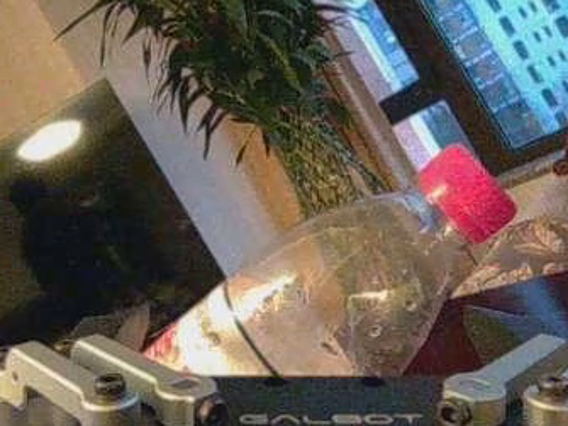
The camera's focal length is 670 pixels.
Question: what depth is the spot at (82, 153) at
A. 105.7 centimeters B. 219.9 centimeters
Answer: B

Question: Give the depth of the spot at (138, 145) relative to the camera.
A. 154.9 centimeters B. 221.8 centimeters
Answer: B

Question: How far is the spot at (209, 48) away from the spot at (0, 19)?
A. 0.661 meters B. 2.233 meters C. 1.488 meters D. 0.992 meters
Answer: D

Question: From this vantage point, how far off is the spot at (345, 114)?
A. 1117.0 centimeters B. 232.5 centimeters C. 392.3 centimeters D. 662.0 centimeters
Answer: B

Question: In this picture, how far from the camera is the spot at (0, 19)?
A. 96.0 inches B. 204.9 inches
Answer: A

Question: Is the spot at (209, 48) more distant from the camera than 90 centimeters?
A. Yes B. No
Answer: A

